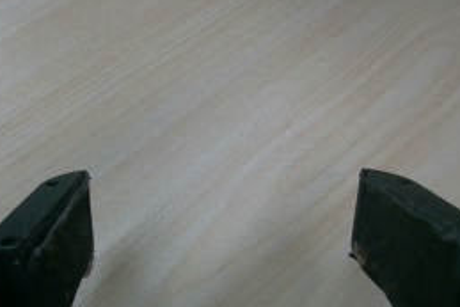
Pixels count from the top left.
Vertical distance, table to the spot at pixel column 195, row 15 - 0.000 metres
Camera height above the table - 0.117 metres
